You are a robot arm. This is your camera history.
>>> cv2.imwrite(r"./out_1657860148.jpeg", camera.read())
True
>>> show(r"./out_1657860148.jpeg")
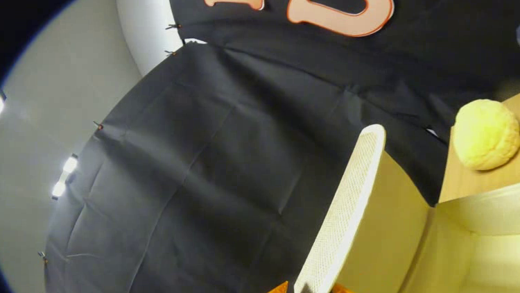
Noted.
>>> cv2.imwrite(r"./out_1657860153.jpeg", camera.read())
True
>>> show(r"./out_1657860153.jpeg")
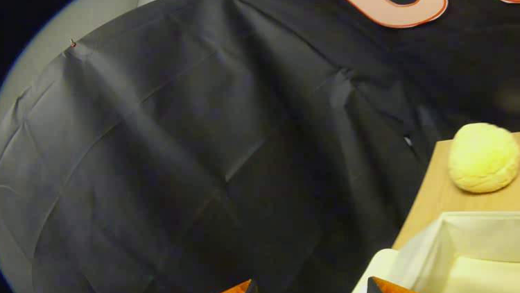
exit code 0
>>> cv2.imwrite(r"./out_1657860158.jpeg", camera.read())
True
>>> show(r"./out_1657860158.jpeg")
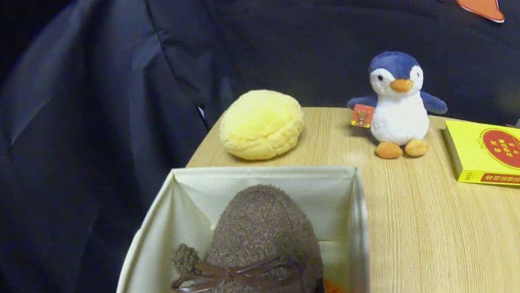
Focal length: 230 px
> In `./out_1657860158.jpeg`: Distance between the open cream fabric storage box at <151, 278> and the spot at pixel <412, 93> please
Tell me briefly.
It's about 48.4 cm.
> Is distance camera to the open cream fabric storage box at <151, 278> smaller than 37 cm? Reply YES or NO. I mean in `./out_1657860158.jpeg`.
YES
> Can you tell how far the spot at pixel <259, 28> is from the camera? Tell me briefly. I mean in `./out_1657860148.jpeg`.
Estimated at 87.8 cm.
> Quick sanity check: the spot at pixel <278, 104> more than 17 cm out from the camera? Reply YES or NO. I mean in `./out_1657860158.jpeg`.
YES
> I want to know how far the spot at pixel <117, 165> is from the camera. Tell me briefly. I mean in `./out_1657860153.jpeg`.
Roughly 57.5 cm.
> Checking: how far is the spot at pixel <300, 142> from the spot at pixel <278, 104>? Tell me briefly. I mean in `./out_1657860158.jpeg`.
Looks like 12.3 cm.
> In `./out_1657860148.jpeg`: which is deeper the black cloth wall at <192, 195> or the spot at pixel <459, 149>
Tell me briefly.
It's the black cloth wall at <192, 195>.
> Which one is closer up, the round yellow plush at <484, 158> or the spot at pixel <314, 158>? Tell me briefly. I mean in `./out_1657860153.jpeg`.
It looks like the round yellow plush at <484, 158> is nearer.
